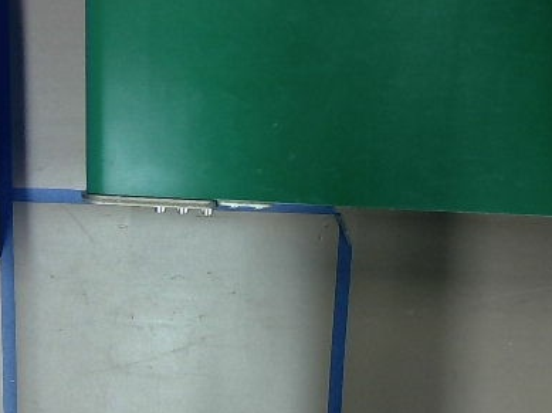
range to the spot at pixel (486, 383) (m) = 0.478
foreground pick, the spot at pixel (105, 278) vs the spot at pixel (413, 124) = spot at pixel (413, 124)
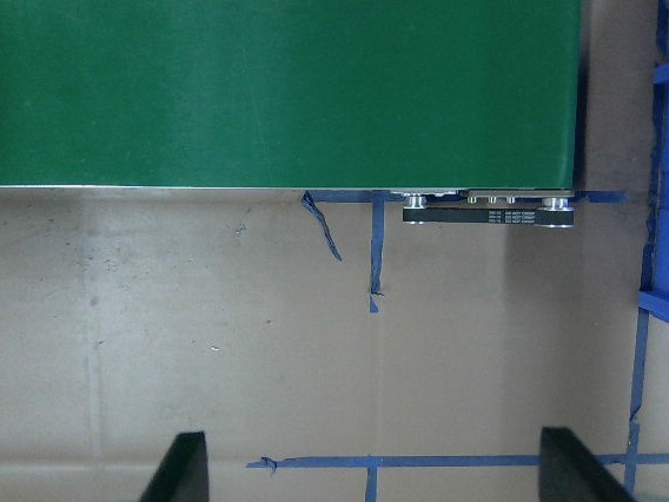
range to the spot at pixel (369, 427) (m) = 0.494
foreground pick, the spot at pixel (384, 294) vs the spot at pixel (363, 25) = spot at pixel (363, 25)
